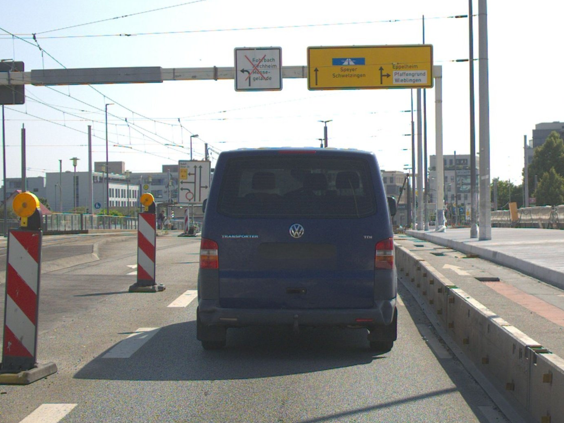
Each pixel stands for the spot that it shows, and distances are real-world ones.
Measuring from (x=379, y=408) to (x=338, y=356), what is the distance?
119 inches

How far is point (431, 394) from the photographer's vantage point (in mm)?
10645

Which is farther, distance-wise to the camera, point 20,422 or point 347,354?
point 347,354

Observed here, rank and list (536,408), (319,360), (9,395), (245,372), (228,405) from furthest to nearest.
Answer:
1. (319,360)
2. (245,372)
3. (9,395)
4. (228,405)
5. (536,408)

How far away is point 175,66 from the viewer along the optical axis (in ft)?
215

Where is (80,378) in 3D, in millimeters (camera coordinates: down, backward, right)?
(1350, -11443, -1637)

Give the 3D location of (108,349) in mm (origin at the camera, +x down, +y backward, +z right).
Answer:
(1320, -13594, -1672)

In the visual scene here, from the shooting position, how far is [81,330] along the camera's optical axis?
608 inches

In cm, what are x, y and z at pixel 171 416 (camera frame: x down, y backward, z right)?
(138, -955, -75)

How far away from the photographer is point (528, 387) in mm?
9411

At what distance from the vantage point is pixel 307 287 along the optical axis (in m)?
12.3

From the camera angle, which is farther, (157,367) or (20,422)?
(157,367)

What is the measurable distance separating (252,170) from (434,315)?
5687 mm

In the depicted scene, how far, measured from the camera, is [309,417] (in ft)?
31.6

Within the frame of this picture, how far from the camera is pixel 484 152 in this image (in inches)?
1874

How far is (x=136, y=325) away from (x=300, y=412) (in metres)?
6.49

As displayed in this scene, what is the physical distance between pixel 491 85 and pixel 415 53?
21.3m

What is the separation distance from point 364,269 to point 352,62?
5297cm

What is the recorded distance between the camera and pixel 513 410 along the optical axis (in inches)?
381

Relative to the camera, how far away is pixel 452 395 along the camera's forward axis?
10564 mm

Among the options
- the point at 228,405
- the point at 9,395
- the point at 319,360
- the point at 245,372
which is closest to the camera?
the point at 228,405

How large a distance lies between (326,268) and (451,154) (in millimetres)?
53006

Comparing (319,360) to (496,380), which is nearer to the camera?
(496,380)
